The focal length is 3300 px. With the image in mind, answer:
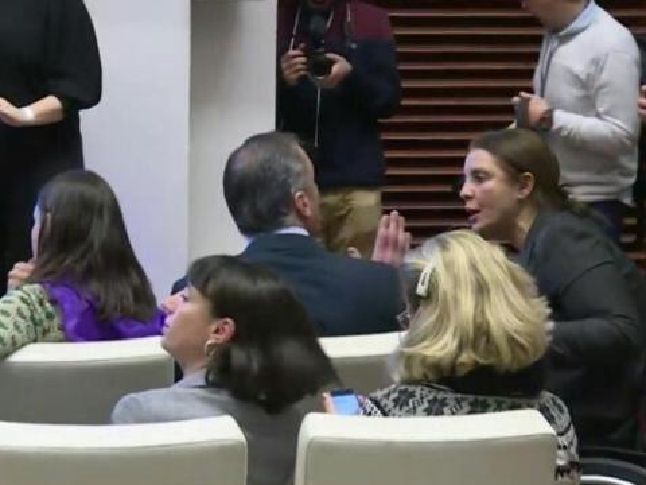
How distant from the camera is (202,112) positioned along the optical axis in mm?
11745

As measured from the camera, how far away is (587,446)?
24.2 ft

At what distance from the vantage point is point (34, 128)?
1034cm

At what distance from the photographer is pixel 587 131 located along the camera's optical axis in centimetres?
974

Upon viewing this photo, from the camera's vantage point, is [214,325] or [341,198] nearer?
[214,325]

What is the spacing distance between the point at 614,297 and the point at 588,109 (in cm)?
265

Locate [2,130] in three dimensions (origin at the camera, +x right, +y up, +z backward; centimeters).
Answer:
(-99, 35, -1022)

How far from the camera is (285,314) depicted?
19.7 feet

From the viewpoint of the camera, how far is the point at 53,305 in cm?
746

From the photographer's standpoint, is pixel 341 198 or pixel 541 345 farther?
pixel 341 198

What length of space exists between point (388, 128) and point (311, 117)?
338 centimetres

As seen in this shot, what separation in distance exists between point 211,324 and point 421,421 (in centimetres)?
84

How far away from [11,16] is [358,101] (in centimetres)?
160

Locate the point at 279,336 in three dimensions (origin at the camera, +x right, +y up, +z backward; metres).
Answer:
(-0.08, -0.17, -5.97)

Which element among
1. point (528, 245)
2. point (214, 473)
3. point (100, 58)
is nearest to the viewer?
point (214, 473)

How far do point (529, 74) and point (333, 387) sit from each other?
8.83 metres

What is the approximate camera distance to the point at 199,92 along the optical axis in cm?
1172

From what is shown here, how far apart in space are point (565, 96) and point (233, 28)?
2001 millimetres

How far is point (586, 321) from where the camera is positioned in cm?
736

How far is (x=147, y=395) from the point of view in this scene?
593cm

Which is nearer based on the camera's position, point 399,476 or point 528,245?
point 399,476

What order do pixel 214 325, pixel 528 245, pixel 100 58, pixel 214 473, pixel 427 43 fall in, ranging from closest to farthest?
1. pixel 214 473
2. pixel 214 325
3. pixel 528 245
4. pixel 100 58
5. pixel 427 43

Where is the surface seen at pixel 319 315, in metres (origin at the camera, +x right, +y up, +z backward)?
(-0.01, -0.17, -7.53)
